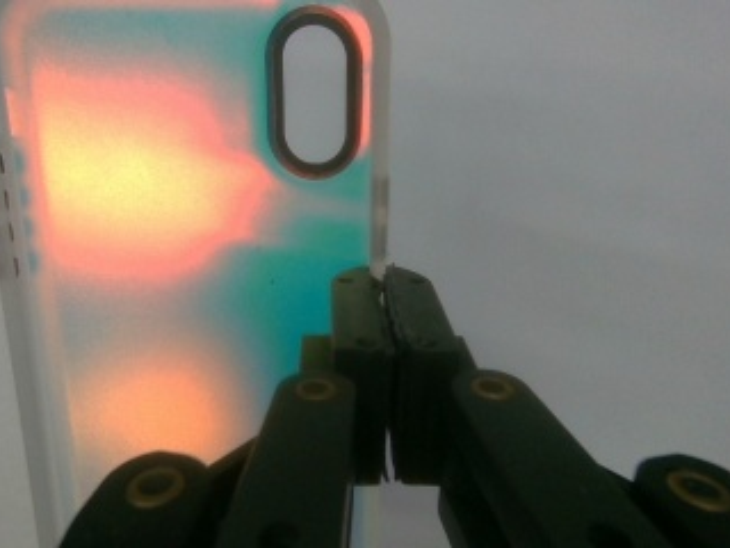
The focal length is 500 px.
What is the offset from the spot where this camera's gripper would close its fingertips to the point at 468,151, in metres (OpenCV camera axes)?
(0.041, -0.057, 0.095)

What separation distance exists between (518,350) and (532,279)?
28 millimetres

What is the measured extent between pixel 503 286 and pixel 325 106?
0.102m

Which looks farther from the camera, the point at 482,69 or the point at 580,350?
the point at 482,69

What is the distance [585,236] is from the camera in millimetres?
195

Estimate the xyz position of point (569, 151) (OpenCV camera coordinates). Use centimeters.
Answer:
(8.1, -4.9, 20.4)

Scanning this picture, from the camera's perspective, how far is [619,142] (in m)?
0.203

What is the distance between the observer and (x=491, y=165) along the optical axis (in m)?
0.206

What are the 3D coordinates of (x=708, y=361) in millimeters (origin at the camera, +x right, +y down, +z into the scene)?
(118, 30, 178)

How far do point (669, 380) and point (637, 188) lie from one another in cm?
7.2

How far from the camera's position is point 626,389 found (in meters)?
0.179

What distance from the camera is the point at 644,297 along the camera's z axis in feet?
0.611

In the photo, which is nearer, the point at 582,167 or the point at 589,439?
the point at 589,439

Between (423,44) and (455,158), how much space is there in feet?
0.191

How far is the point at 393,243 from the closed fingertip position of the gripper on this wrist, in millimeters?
91

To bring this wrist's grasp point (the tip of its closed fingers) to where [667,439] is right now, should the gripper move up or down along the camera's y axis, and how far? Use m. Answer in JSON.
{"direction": "down", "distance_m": 0.049}

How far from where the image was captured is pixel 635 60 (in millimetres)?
211

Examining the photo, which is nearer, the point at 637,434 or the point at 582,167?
the point at 637,434

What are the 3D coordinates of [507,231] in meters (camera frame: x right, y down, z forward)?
(0.055, -0.017, 0.198)

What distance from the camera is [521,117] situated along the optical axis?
210 millimetres

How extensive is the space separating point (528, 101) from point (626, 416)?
0.128 meters

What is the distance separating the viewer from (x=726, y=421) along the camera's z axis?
0.567ft

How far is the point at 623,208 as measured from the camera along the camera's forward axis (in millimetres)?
196

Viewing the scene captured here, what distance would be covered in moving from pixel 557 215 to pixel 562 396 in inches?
2.69

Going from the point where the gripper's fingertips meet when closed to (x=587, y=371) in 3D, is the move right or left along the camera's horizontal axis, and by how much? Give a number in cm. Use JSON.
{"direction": "right", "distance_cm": 7.8}
